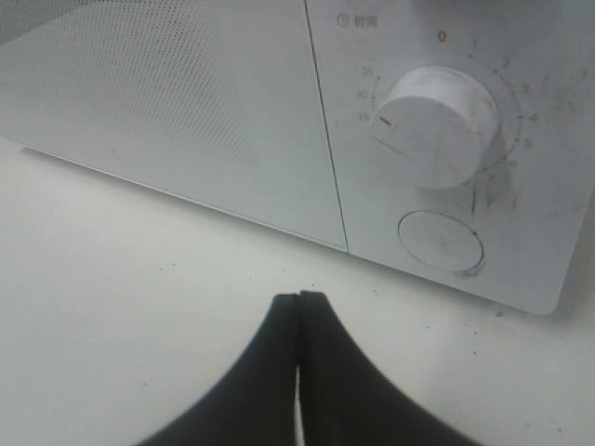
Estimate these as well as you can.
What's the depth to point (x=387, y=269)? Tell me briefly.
Point (x=387, y=269) has a depth from the camera of 24.8 cm.

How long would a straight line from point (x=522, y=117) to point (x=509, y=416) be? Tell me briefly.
The distance from point (x=522, y=117) to point (x=509, y=416) is 12.1 cm.

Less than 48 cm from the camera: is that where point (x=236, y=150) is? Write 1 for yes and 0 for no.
1

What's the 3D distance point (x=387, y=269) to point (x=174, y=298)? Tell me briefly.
A straight line from point (x=387, y=269) to point (x=174, y=298) would be 11.9 cm long.

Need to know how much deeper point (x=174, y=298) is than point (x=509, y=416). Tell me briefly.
Subtracting the depth of point (x=509, y=416) from that of point (x=174, y=298) gives 7.5 cm.

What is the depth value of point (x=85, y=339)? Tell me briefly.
The camera is separated from point (x=85, y=339) by 25.3 cm.

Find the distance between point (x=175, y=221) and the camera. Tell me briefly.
In this image, the depth of point (x=175, y=221) is roughly 30.9 cm.

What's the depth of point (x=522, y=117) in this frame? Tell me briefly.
The camera sees point (x=522, y=117) at a depth of 14.1 cm.

